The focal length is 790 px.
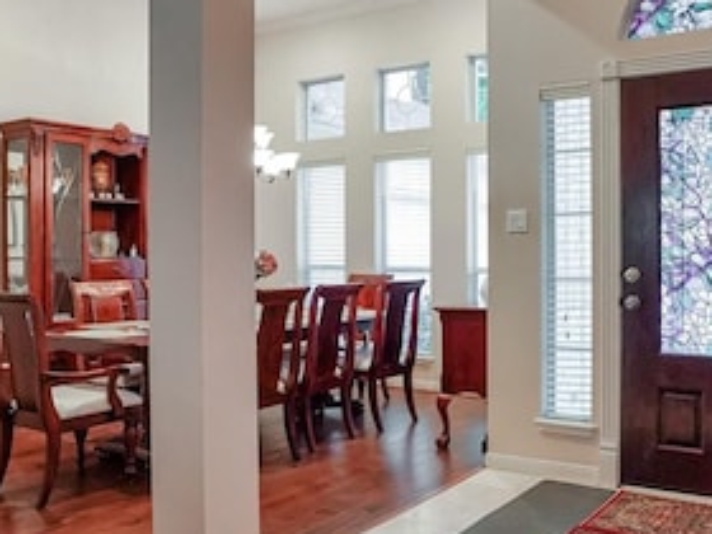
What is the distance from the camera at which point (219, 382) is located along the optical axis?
2.35 metres

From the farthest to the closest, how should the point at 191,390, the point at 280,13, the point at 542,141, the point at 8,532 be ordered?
the point at 280,13
the point at 542,141
the point at 8,532
the point at 191,390

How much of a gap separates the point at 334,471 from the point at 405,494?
538 millimetres

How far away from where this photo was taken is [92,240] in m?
5.91

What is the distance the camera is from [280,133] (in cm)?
726

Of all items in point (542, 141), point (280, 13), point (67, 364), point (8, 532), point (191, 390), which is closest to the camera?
point (191, 390)

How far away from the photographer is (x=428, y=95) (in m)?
6.45

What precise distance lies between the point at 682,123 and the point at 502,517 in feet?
6.41

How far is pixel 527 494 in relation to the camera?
370cm

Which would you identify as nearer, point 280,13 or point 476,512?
point 476,512

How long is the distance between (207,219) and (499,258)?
2154 mm

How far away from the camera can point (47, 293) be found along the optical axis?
5.50 m

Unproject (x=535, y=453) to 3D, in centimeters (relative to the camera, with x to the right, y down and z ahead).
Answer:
(93, 96, 403)

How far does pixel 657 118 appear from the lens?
361cm

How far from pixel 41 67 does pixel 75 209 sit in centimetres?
109

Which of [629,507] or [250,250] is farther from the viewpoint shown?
[629,507]

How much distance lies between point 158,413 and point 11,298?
1.54 m

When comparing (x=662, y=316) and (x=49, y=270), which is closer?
(x=662, y=316)

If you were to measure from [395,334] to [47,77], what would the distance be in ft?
10.4

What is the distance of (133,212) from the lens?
6.27 metres

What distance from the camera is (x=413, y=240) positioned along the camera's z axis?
6.60 m

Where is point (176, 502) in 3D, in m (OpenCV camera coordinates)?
(-0.53, 0.70, 2.38)

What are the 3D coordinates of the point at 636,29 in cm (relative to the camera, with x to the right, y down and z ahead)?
(134, -113, 370)
